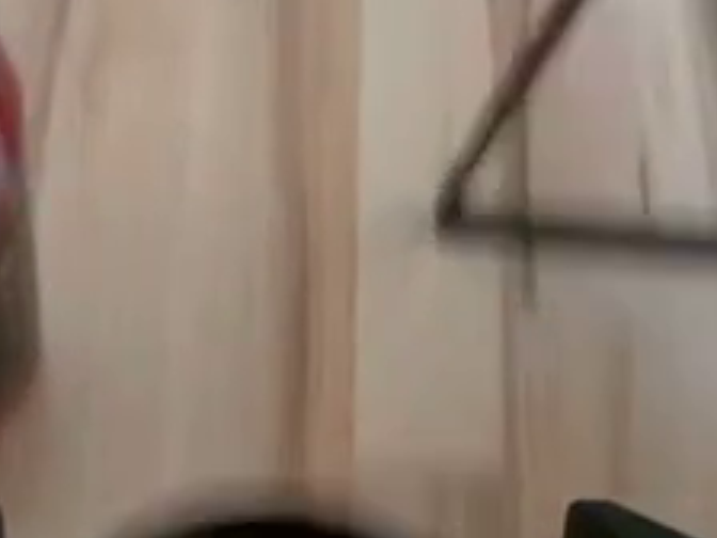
<question>Can you tell if the spot at (344, 472) is more than 41 centimeters away from the camera?</question>
<answer>Nope.</answer>
<question>distance from camera to the spot at (699, 430)?</question>
<answer>The spot at (699, 430) sits about 31 centimeters away.</answer>
<question>Of the spot at (446, 453) and the spot at (574, 148), which lies nearer to the camera?</question>
<answer>Should be the spot at (446, 453).</answer>
<question>Next, the distance between the spot at (344, 472) and the spot at (699, 430).</question>
<answer>Roughly 10 centimeters.</answer>
<question>Give the depth of the spot at (510, 264) relative to the camera.</question>
<answer>Roughly 32 centimeters from the viewpoint.</answer>
